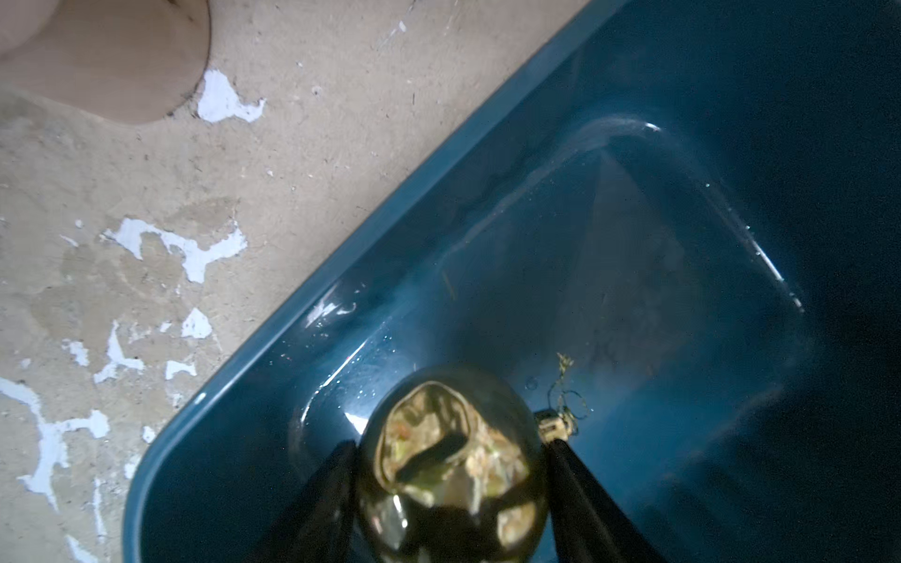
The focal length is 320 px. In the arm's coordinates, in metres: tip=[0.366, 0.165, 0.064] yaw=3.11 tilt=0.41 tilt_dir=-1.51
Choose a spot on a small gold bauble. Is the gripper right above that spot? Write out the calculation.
Small gold bauble: at (451, 482)
Spot straight below the gripper: (450, 460)
Gap right in the image ≈ 0.002 m
Gap up in the image ≈ 0.007 m (as if seen from straight overhead; perspective puts the point's pixel below the landing spot)
Image right, in the arm's axes = (cos(yaw), sin(yaw)) = (cos(3.11), sin(3.11)) = (-1.000, 0.032)
Image up, in the arm's axes = (-sin(yaw), cos(yaw)) = (-0.032, -1.000)
Move = gap right × image right + gap up × image up = 0.002 × (-1.000, 0.032) + 0.007 × (-0.032, -1.000) = (-0.002, -0.007) m
Target = tip + move = (0.366, 0.165) + (-0.002, -0.007) = (0.364, 0.158) m
Length of the move = √((-0.002)² + (-0.007)²) = 0.007 m
Lined up (within 0.02 m)? 0.007 < 0.02, so yes
